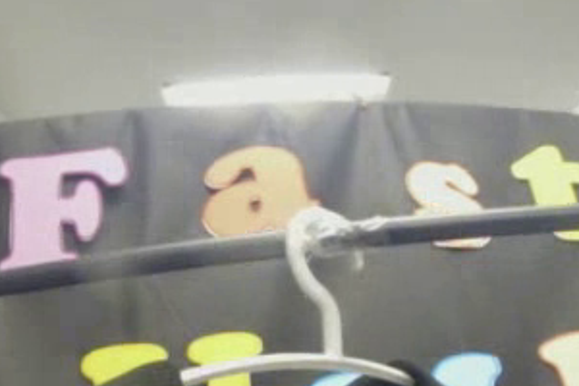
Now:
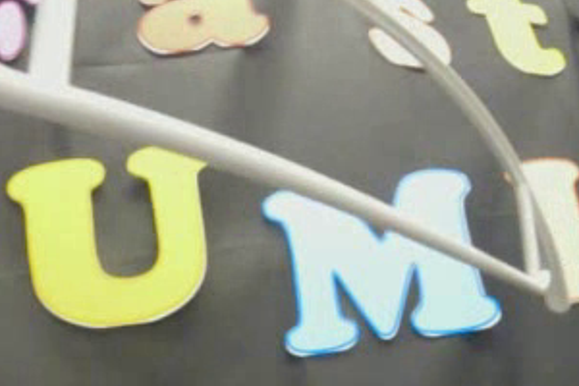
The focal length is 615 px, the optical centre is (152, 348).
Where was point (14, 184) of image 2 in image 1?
[88, 362]
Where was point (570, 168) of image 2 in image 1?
out of view
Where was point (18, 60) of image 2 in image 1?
[94, 242]
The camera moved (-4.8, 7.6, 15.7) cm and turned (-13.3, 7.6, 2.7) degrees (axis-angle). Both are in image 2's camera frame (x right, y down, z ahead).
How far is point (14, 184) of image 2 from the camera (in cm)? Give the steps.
In image 1: (88, 362)
Lens distortion: too large to triangulate
Depth ≈ 94.5 cm
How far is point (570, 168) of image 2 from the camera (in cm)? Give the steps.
In image 1: out of view, so can't triangulate
Depth ≈ 97.1 cm
